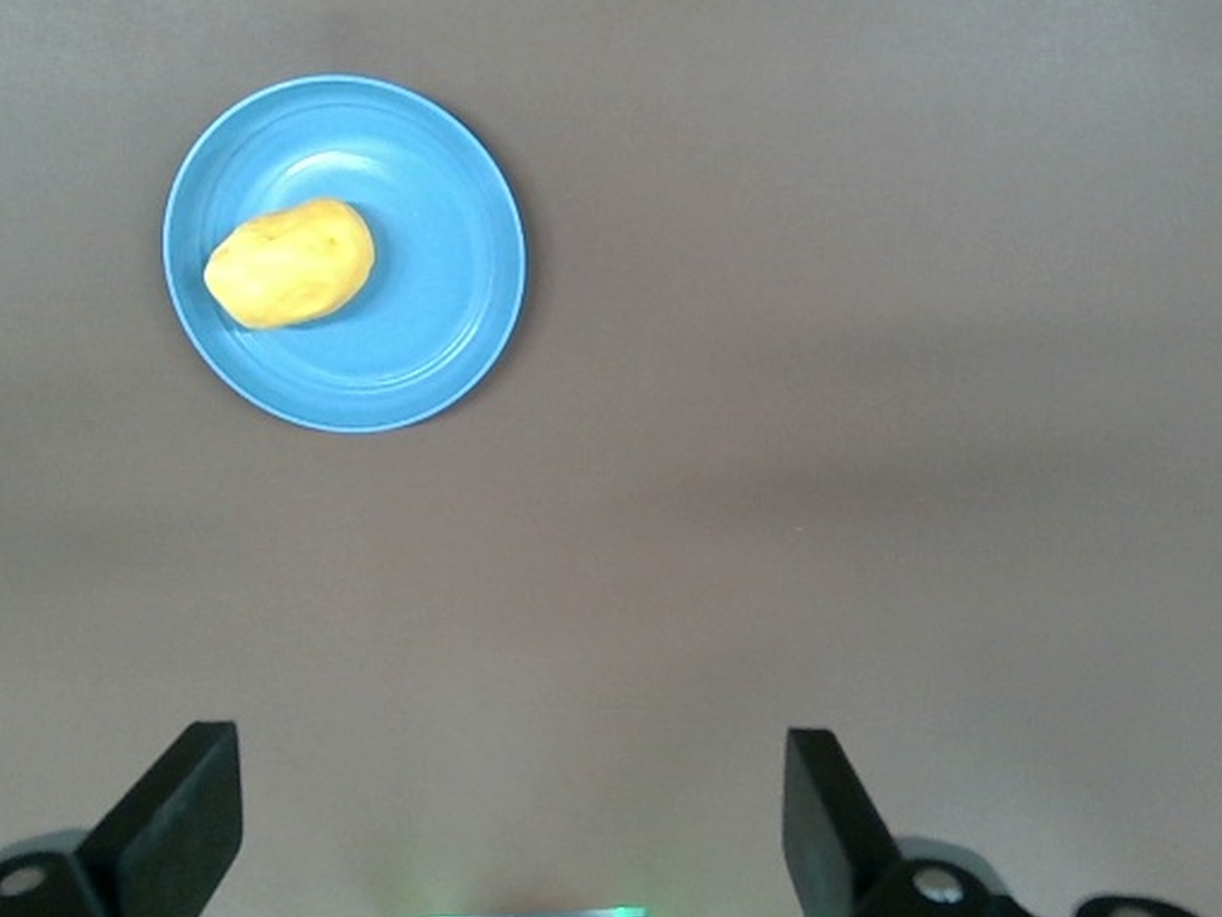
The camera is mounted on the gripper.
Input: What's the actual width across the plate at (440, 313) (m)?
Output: 0.201 meters
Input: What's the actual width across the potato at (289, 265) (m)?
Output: 0.059 meters
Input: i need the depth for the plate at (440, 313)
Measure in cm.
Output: 54.2 centimeters
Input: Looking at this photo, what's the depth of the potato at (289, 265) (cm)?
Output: 48.6 centimeters
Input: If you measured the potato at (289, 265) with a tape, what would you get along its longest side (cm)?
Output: 9.1 centimeters
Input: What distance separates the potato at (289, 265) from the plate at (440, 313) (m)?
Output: 0.093 meters
